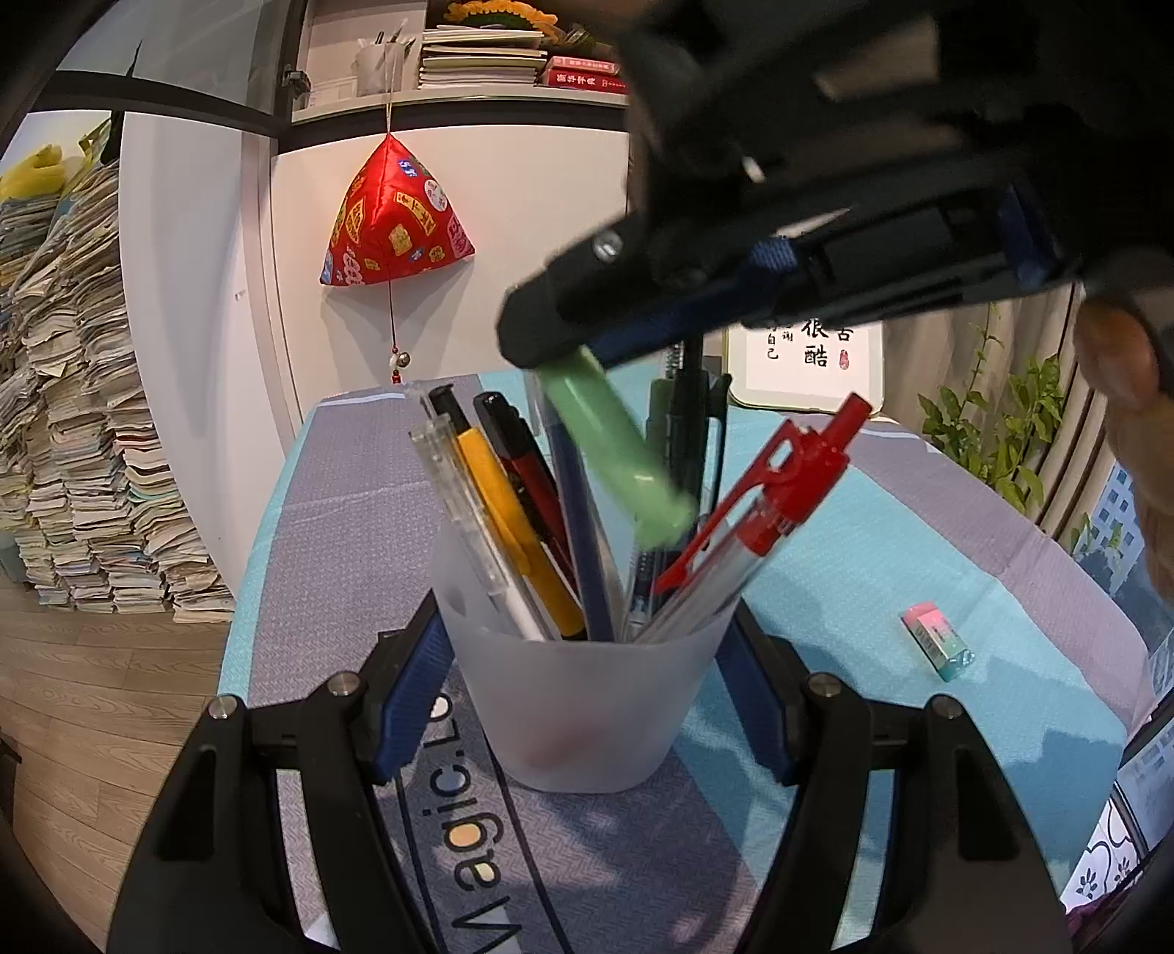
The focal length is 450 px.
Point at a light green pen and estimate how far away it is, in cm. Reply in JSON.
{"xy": [621, 456], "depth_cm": 8.7}
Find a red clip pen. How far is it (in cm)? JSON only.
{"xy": [778, 500], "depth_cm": 7.1}
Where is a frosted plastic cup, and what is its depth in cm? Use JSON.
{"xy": [588, 705], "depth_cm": 9.1}
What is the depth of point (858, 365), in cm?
40.1
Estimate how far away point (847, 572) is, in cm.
22.3
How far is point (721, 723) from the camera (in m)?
0.152
